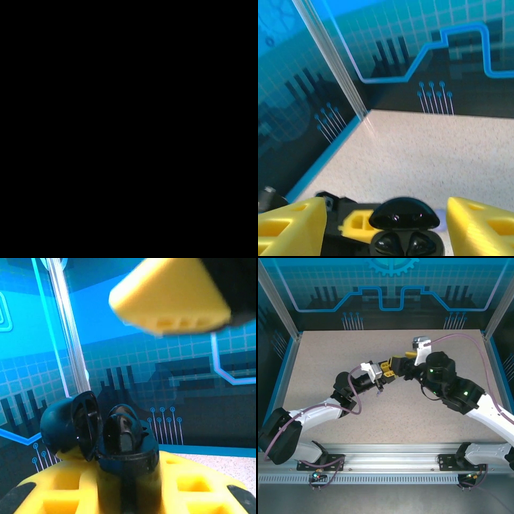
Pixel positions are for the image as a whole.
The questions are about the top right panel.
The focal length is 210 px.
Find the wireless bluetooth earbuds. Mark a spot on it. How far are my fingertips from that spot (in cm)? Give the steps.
Where the fingertips would meet: pixel (385, 207), depth ≈ 9.3 cm
Wireless bluetooth earbuds: pixel (418, 246), depth ≈ 13.0 cm
Ahead = object depth - fingertip depth = 13.0 - 9.3 = 3.7 cm
Right of the fingertips ≈ 2.1 cm
Down from the fingertips ≈ 3.8 cm
Distance = √(ahead² + right² + down²) = √(3.7² + 2.1² + 3.8²) = 5.7 cm
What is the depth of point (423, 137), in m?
0.70
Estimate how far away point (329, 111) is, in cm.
86.3
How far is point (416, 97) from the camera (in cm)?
76.8
